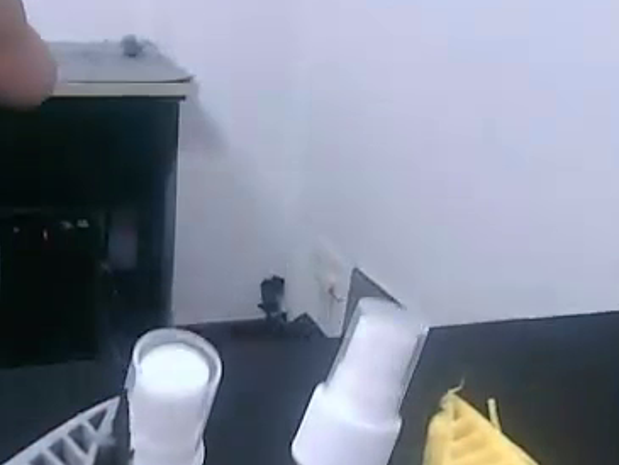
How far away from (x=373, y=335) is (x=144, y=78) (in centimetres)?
174.4

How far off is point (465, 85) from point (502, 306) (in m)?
0.365

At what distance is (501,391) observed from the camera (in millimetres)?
471

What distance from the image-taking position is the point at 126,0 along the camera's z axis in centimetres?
196.8

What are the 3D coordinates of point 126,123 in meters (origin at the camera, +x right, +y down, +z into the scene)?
(-0.447, -0.269, 1.866)

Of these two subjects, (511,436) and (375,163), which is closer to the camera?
(511,436)

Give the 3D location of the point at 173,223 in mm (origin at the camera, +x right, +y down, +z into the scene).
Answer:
(-355, -26, 2005)

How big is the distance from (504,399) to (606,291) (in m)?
0.637

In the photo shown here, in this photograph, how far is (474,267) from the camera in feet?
4.327

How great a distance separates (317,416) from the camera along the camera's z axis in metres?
0.179

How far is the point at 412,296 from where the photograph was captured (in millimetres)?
1520

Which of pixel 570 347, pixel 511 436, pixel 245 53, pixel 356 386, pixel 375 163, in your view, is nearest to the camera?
pixel 356 386

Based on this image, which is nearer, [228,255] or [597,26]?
[597,26]

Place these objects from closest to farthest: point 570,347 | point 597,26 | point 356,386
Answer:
point 356,386 < point 570,347 < point 597,26

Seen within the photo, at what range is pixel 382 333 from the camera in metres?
0.174

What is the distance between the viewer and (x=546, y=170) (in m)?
1.141

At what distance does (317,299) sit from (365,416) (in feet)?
5.998

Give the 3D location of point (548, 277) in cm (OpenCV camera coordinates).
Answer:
(33.4, 6.5, 114.4)

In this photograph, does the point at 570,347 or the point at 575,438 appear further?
the point at 570,347

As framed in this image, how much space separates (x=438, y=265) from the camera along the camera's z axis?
1.425 metres

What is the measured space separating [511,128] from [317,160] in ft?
2.535

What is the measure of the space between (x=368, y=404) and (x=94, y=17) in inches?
78.06

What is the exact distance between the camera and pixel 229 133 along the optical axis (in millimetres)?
2053
